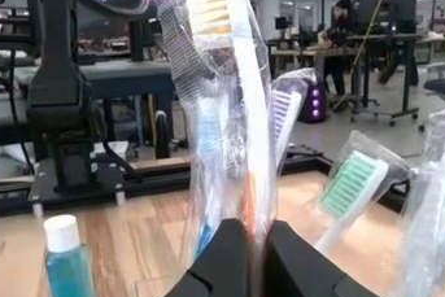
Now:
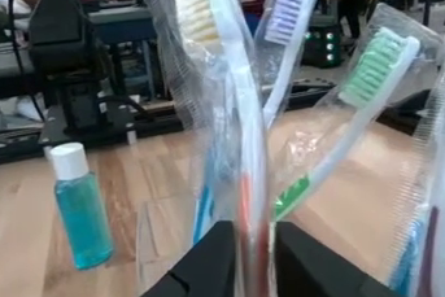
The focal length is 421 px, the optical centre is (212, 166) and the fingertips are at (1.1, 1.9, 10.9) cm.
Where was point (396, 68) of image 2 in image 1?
[368, 185]
